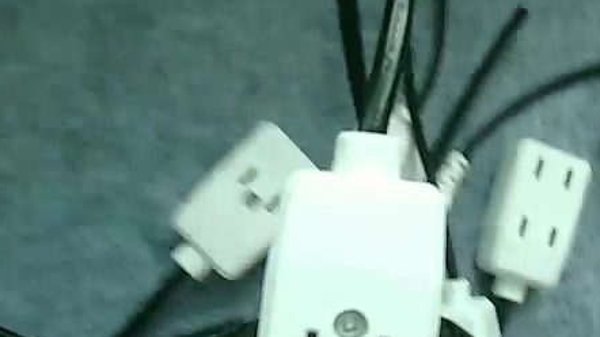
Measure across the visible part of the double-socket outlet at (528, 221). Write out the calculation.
Physical size ≈ 3.2 cm
Edges: (486, 207), (575, 237)
Apparent size = sqrt((575 - 486)^2 + (237 - 207)^2) = 94 px
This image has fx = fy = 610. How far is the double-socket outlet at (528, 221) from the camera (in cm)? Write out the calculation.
Depth = focal length * physical size / apparent size = 610 * 3.2 / 94 = 20.8 cm
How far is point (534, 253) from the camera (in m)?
0.209
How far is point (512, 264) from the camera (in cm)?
20.8
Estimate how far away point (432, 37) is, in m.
0.228
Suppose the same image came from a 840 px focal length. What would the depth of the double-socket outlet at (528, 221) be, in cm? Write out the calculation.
Depth = focal length * physical size / apparent size = 840 * 3.2 / 94 = 28.6 cm
